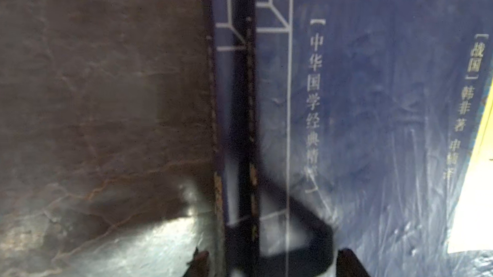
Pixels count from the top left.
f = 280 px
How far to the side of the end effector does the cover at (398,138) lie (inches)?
1.7 to the right
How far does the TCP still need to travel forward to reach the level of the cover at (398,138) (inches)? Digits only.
0.9
